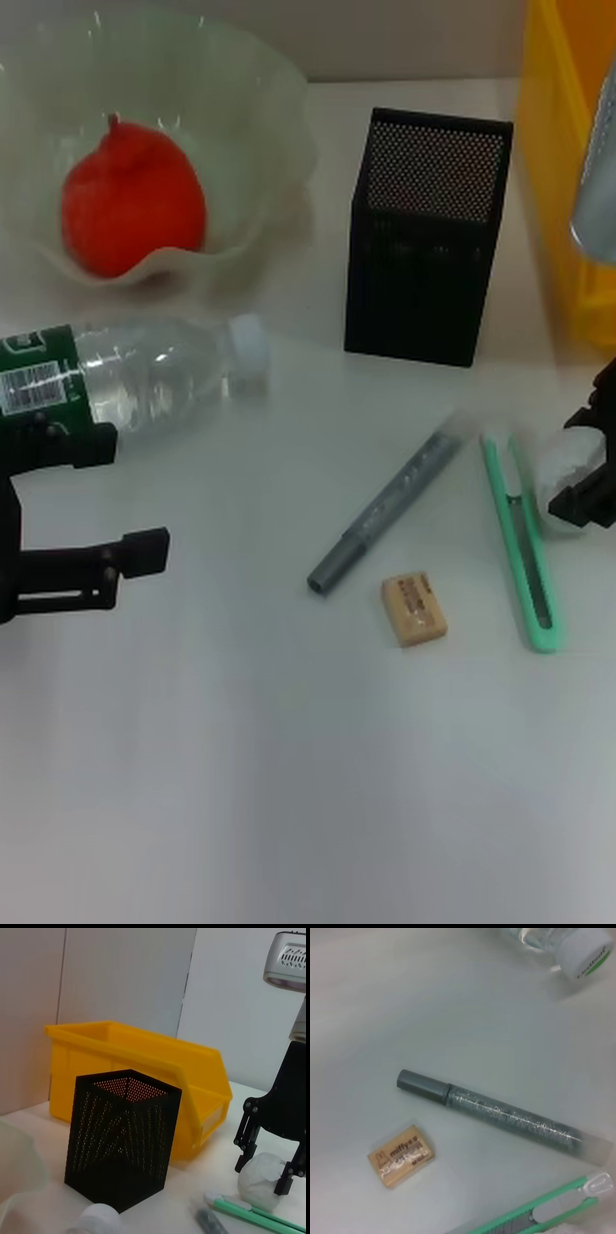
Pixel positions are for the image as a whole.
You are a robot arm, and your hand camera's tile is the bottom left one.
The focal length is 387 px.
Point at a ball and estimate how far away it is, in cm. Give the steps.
Pixel: (261, 1181)
Edge pixels: (256, 1207), (264, 1152)
Apparent span = √((264 - 256)² + (1207 - 1152)²) = 56 px
Physical span ≈ 5.4 cm
Distance = focal length · physical span / apparent span = 387 · 5.4 / 56 = 37.3 cm
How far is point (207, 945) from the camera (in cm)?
84.4
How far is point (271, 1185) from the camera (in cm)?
38.2
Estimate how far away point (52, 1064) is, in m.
0.485
